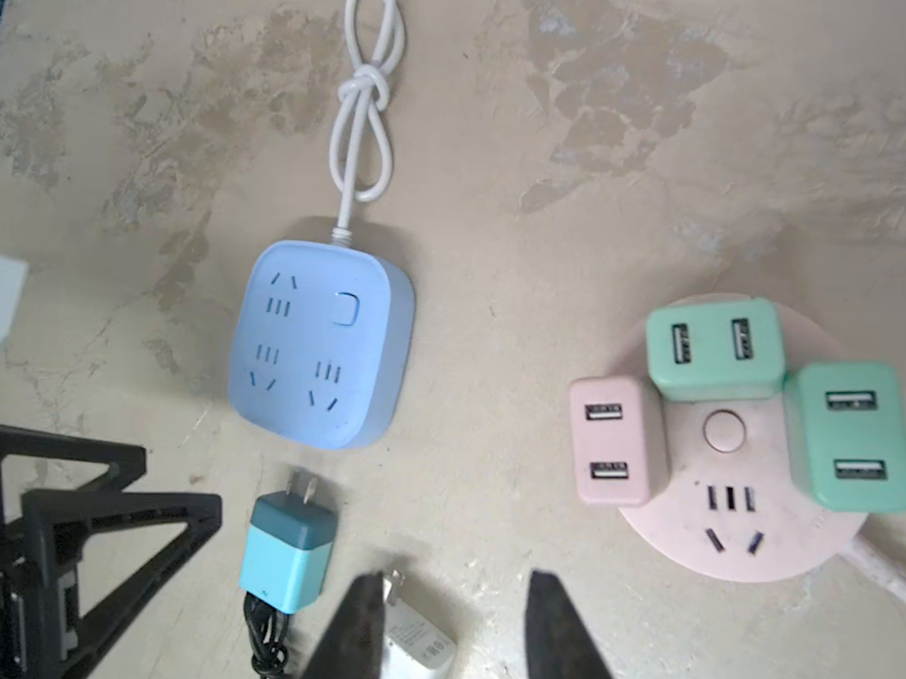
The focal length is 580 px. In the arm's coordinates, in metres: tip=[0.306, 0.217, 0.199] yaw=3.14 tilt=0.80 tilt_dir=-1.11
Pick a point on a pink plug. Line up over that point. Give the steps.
Pink plug: pixel (611, 441)
Spot straight below the gripper: (622, 511)
Gap right in the picture ≈ 0.006 m
Gap up in the picture ≈ 0.026 m
Picture right, in the arm's axes = (cos(yaw), sin(yaw)) = (cos(3.14), sin(3.14)) = (-1.000, 0.002)
Picture up, in the arm's axes = (-sin(yaw), cos(yaw)) = (-0.002, -1.000)
Move = gap right × picture right + gap up × picture up = 0.006 × (-1.000, 0.002) + 0.026 × (-0.002, -1.000) = (-0.006, -0.026) m
Goal = tip + move = (0.306, 0.217) + (-0.006, -0.026) = (0.300, 0.191) m
Length of the move = √((-0.006)² + (-0.026)²) = 0.027 m
Lined up already (within 0.02 m)? 0.027 ≥ 0.02, so no
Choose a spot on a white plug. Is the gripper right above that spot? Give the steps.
White plug: pixel (414, 677)
Spot straight below the gripper: (622, 511)
Gap right in the picture ≈ -0.094 m
Gap up in the picture ≈ -0.071 m
Picture right, in the arm's axes = (cos(yaw), sin(yaw)) = (cos(3.14), sin(3.14)) = (-1.000, 0.002)
Picture up, in the arm's axes = (-sin(yaw), cos(yaw)) = (-0.002, -1.000)
Move = gap right × picture right + gap up × picture up = -0.094 × (-1.000, 0.002) + (-0.071) × (-0.002, -1.000) = (0.094, 0.071) m
Goal = tip + move = (0.306, 0.217) + (0.094, 0.071) = (0.400, 0.288) m
Length of the move = √(0.094² + 0.071²) = 0.118 m
Lined up (within 0.02 m)? 0.118 ≥ 0.02, so no
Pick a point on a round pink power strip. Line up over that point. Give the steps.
Round pink power strip: pixel (722, 535)
Spot straight below the gripper: (622, 511)
Gap right in the picture ≈ 0.036 m
Gap up in the picture ≈ -0.007 m
Picture right, in the arm's axes = (cos(yaw), sin(yaw)) = (cos(3.14), sin(3.14)) = (-1.000, 0.002)
Picture up, in the arm's axes = (-sin(yaw), cos(yaw)) = (-0.002, -1.000)
Move = gap right × picture right + gap up × picture up = 0.036 × (-1.000, 0.002) + (-0.007) × (-0.002, -1.000) = (-0.036, 0.007) m
Goal = tip + move = (0.306, 0.217) + (-0.036, 0.007) = (0.270, 0.224) m
Length of the move = √((-0.036)² + 0.007²) = 0.037 m
Lined up already (within 0.02 m)? 0.037 ≥ 0.02, so no
